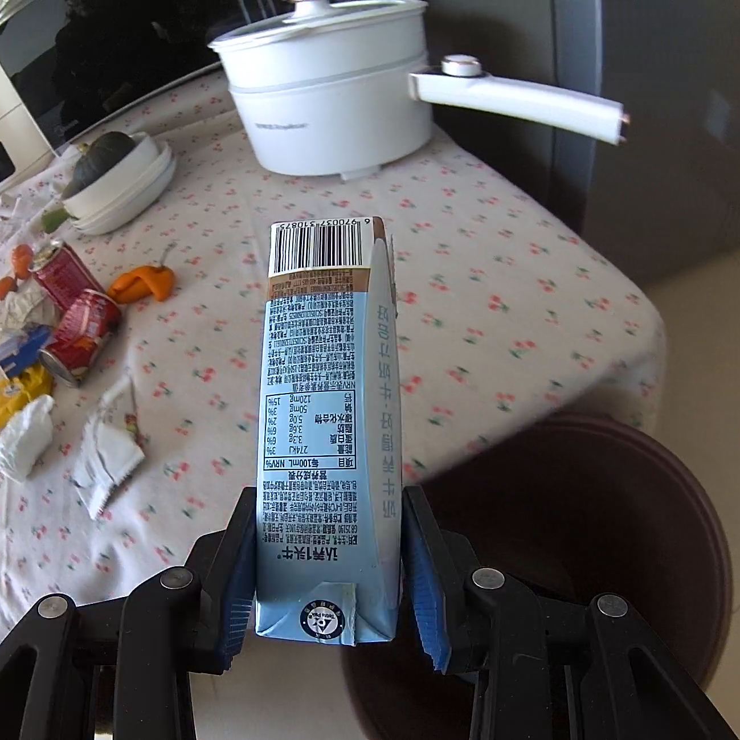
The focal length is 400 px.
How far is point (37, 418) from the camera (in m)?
0.271
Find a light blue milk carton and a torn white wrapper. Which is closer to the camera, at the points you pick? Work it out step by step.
Light blue milk carton: at (327, 411), depth ≈ 10.2 cm
Torn white wrapper: at (105, 450), depth ≈ 25.6 cm
Comparison: 10.2 < 25.6
Answer: light blue milk carton
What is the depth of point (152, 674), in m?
0.048
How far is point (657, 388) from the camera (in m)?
0.236
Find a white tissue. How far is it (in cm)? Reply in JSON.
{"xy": [25, 436], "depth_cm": 26.4}
